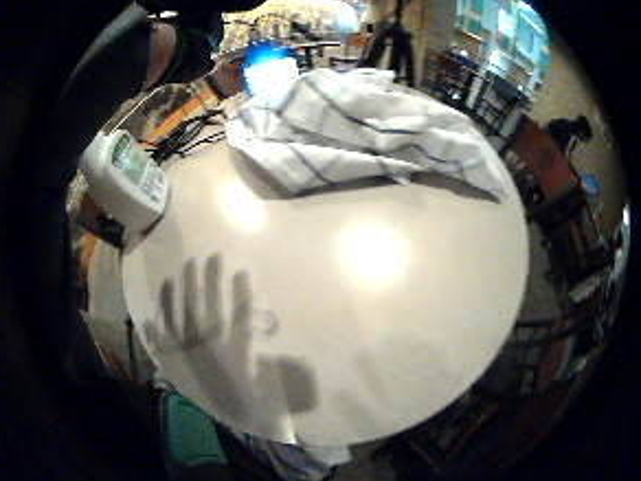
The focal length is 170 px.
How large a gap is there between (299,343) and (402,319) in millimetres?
82

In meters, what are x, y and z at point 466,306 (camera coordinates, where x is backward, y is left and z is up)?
(-0.108, -0.127, -0.061)

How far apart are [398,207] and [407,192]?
0.085 feet

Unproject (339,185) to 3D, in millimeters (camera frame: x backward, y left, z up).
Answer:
(-176, -20, 60)

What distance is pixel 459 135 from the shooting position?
0.399ft

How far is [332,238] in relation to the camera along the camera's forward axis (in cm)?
14.9

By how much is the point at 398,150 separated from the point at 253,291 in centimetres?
19.9

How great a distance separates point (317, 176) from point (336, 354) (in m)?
0.16

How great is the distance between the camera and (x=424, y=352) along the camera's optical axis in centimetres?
10.1

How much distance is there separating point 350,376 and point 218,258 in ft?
0.52

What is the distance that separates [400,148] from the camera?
148mm

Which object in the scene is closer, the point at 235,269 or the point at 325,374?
the point at 325,374

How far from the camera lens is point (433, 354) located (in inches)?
3.88

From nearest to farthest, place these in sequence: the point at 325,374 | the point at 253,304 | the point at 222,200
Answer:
the point at 325,374
the point at 253,304
the point at 222,200

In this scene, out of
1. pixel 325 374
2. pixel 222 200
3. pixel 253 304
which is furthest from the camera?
pixel 222 200

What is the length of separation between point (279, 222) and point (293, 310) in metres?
0.08

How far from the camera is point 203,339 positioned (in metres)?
0.12

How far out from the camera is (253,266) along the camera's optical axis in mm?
146

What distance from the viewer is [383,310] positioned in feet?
0.39

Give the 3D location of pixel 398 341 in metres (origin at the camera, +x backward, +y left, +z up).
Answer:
(-0.109, -0.059, -0.079)

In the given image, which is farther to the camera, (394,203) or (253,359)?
(394,203)

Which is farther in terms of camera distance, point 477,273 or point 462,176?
point 462,176

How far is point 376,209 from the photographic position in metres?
0.16
